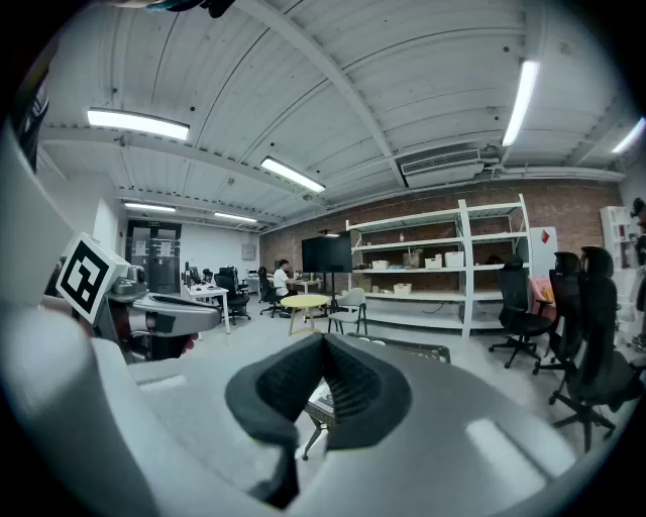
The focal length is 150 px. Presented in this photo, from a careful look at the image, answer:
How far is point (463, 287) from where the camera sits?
2.017 meters

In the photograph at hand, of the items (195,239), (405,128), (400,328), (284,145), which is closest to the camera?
(405,128)

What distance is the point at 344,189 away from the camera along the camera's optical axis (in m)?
3.318

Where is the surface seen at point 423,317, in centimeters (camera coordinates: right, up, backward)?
(167.8, -99.6, -222.0)

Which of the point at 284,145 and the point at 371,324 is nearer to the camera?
the point at 284,145

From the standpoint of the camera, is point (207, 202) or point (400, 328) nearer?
point (400, 328)

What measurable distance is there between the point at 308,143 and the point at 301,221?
105.65 inches

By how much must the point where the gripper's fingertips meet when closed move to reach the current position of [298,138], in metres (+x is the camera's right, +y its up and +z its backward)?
(-0.350, 1.709, -1.666)

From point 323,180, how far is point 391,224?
1571 millimetres

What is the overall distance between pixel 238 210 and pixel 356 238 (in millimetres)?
3403

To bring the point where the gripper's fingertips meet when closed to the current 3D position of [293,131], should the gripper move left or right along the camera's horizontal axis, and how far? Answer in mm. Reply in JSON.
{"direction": "left", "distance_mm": 398}

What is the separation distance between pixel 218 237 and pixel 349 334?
19.317 ft

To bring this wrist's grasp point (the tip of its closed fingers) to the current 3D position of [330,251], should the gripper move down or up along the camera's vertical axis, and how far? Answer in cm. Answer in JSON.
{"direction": "up", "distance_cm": 17.3}

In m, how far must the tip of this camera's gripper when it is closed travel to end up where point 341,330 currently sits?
2.380

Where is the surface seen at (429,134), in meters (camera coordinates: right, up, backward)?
(1.466, 1.726, -1.514)

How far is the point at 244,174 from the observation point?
2.201 meters

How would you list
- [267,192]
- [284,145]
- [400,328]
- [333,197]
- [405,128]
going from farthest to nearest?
1. [333,197]
2. [267,192]
3. [400,328]
4. [284,145]
5. [405,128]

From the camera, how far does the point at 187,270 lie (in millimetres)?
2722

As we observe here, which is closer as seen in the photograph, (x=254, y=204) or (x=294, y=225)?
(x=254, y=204)

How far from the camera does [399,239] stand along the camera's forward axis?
2.836 m

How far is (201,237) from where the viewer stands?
4.531 meters

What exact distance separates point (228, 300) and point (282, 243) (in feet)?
9.098

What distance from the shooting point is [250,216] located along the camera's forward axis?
423.6 cm

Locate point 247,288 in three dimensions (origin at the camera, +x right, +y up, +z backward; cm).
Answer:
(-296.6, -115.2, -551.3)

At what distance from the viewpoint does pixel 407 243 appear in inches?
86.09

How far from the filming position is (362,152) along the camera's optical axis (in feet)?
6.823

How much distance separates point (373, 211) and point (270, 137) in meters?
2.435
